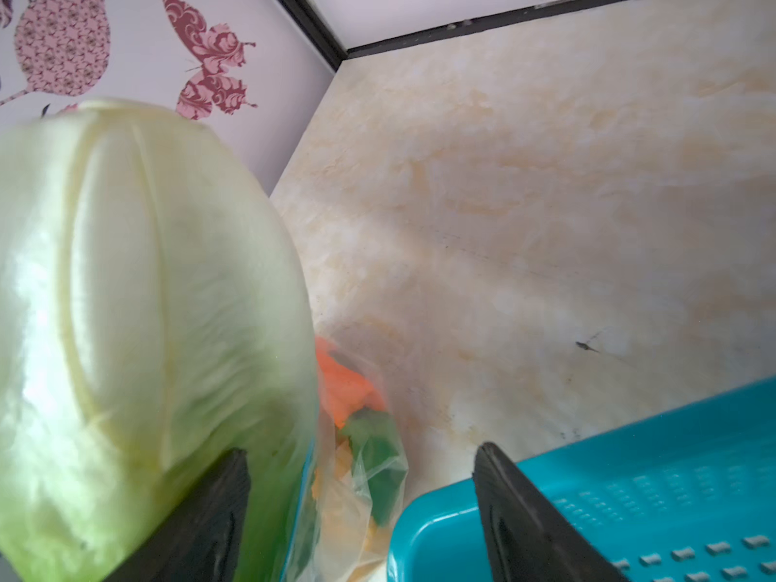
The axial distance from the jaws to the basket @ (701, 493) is 3.1 centimeters.
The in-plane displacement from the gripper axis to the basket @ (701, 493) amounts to 16.3 centimeters right and 6.8 centimeters down.
